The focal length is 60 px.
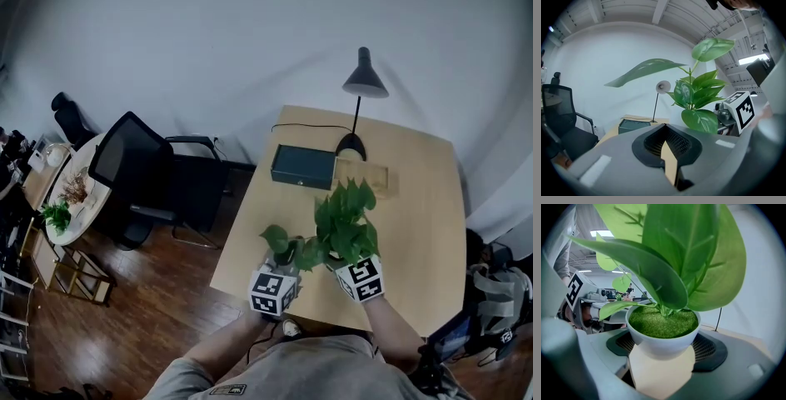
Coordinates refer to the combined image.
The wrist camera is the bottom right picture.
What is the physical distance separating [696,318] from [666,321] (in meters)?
0.042

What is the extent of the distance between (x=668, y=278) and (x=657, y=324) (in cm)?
5.3

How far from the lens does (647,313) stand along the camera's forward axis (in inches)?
3.09

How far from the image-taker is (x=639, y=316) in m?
0.074

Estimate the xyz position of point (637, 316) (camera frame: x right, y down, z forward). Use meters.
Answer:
(-0.036, 0.022, 0.073)

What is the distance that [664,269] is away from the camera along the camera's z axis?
41 millimetres

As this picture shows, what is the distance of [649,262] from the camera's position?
38mm

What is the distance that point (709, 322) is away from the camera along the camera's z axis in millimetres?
593

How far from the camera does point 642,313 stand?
79 mm

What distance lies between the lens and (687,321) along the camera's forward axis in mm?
72

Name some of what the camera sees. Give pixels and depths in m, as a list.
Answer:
- potted plant (667, 276): 0.044 m

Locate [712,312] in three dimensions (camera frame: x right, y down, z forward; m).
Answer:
(0.585, 0.147, 0.574)

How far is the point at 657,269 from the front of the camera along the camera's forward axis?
41mm
